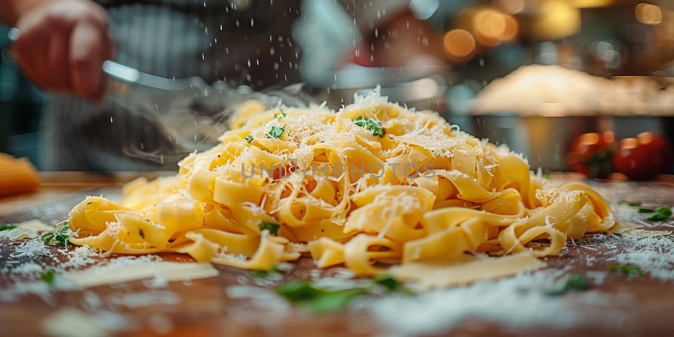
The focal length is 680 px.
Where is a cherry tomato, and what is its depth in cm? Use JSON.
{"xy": [592, 154], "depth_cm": 42.4}
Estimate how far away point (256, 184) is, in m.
0.262
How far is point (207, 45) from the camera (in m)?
0.442
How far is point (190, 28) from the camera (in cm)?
44.7
